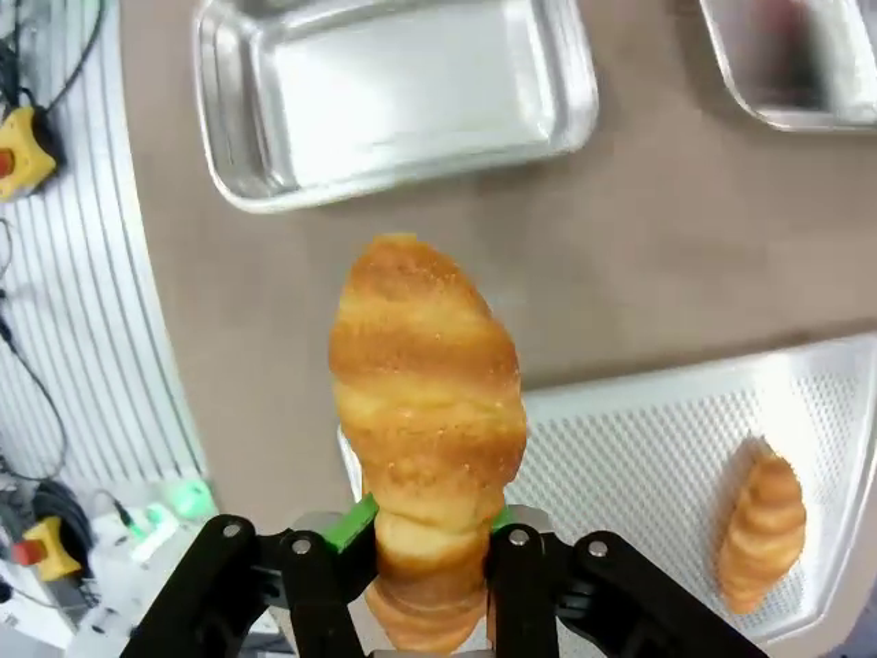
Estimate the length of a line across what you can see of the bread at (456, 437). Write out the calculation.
Physical size ≈ 4.0 cm
Opposite edges: (355, 453), (524, 427)
Apparent size = √((524 − 355)² + (453 − 427)²) = 171 px
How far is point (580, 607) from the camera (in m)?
0.093
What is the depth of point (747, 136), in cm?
24.3
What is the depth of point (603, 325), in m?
0.281
